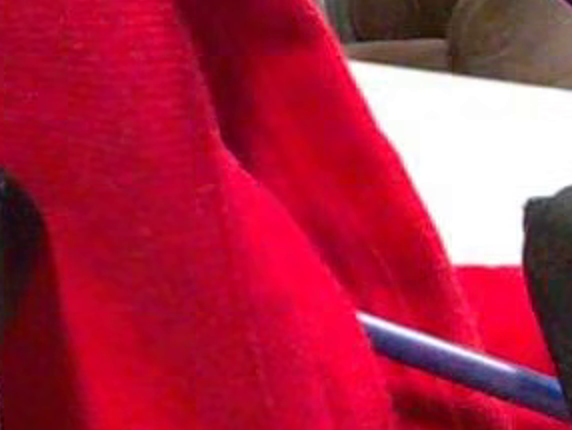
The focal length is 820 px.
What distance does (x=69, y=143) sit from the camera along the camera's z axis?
9.1 centimetres

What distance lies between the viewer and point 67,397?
3.90 inches

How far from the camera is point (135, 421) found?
0.322 feet

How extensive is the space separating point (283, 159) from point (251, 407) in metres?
0.043

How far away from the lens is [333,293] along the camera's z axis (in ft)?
0.353

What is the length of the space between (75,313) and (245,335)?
0.020m

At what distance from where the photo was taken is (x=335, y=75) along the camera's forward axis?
124 mm

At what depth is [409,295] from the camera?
0.130 metres

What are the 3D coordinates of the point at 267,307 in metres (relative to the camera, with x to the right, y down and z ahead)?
(-0.002, 0.011, 0.097)

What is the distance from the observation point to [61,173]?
92 mm

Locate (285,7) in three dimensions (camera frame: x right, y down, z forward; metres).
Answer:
(0.000, -0.030, 0.117)

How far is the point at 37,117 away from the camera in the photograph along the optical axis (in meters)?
0.091

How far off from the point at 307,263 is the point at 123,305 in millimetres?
25

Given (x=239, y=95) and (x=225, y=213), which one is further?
(x=239, y=95)

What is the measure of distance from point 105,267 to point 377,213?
51mm

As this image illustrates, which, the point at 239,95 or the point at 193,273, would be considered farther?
the point at 239,95

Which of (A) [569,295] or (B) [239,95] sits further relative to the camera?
(B) [239,95]

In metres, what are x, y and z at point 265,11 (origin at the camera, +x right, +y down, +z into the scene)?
(-0.003, -0.029, 0.116)

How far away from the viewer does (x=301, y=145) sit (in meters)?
0.128
